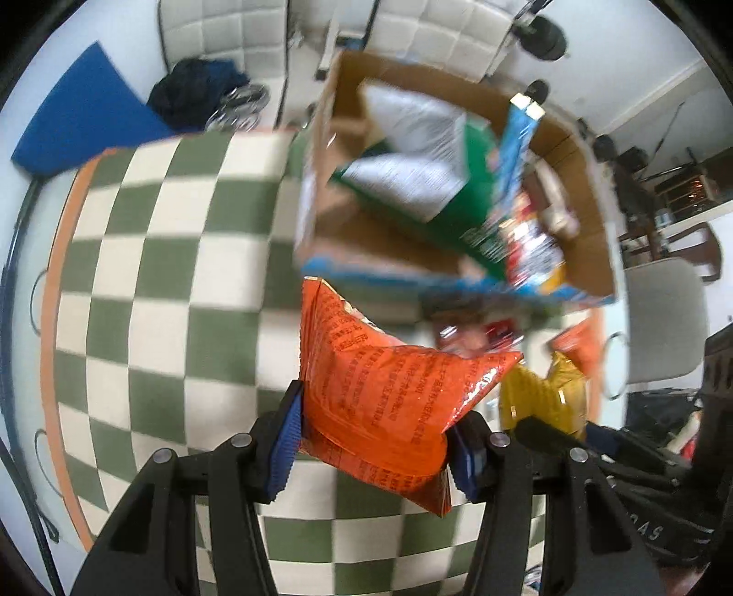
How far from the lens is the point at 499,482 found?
5.8 cm

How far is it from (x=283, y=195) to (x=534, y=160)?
0.309 metres

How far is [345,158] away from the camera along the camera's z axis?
29.2cm

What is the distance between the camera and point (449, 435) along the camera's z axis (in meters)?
0.087

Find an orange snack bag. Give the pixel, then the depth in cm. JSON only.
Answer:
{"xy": [380, 394], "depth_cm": 8.4}

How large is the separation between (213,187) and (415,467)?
326 mm

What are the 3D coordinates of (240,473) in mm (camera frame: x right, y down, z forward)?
(-35, 44, 61)

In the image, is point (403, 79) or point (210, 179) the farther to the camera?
point (210, 179)

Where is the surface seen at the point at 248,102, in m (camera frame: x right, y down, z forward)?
(-0.343, -0.594, 0.587)

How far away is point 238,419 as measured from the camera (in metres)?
0.240

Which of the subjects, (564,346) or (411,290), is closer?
(411,290)

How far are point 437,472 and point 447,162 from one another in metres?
0.218

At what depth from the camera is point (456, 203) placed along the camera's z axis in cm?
20.1

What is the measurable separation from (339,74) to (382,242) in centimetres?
20.4

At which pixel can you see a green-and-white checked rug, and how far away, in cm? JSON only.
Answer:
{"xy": [151, 257], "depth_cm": 23.9}

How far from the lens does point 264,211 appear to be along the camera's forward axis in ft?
0.891

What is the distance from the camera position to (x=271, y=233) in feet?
0.887

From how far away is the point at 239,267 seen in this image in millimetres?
259

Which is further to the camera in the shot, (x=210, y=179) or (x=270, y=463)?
(x=210, y=179)
